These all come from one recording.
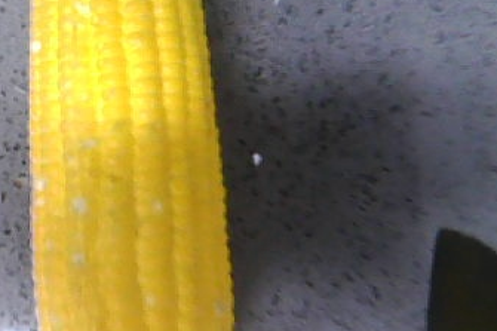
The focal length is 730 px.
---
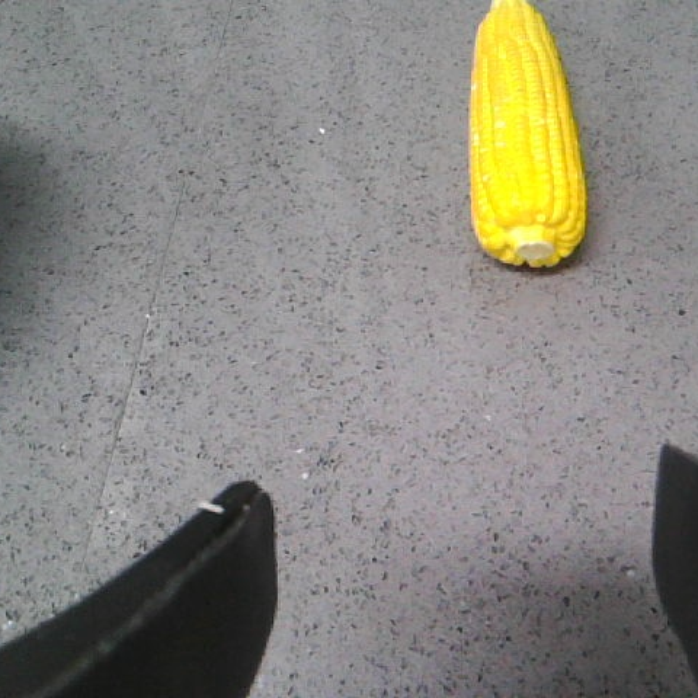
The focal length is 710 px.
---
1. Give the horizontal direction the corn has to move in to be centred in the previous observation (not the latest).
right
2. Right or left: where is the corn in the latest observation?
right
